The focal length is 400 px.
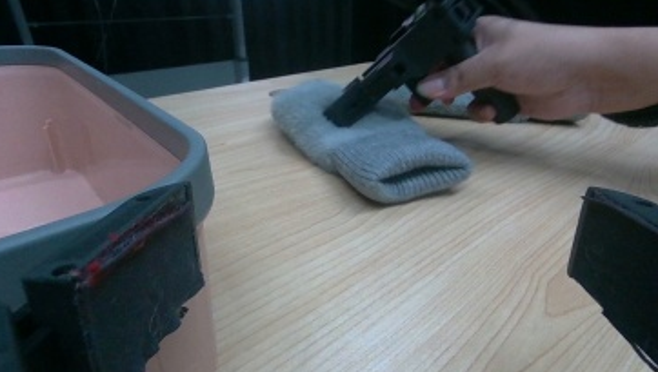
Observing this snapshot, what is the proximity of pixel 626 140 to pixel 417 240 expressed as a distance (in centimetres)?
28.8

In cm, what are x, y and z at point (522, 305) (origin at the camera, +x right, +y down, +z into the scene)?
(9.0, 5.6, 17.9)

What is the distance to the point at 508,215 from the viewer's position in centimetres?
24.9

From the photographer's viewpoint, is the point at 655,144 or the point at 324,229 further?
the point at 655,144

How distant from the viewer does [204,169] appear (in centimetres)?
11.4

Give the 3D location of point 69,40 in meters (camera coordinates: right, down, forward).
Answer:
(-0.714, -0.402, 1.119)

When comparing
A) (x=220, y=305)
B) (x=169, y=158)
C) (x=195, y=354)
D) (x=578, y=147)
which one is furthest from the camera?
(x=578, y=147)

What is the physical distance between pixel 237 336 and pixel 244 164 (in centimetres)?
17.5

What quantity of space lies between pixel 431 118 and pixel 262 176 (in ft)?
0.693

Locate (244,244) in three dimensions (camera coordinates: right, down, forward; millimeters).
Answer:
(-47, 33, 224)

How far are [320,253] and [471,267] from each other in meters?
0.081

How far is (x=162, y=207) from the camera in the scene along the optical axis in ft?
0.243

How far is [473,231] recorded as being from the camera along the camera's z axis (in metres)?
0.234

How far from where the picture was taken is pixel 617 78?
0.248 metres

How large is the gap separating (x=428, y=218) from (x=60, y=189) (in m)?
0.250

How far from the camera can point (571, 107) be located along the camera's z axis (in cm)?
27.6

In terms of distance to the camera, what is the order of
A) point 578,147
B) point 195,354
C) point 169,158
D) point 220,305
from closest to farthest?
1. point 195,354
2. point 169,158
3. point 220,305
4. point 578,147

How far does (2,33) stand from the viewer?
1064mm

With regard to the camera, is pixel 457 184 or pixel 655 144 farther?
pixel 655 144

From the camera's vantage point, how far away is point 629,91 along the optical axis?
0.250 meters

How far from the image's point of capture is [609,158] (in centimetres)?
32.8

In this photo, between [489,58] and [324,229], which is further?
[489,58]

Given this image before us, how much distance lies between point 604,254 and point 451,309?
109 mm
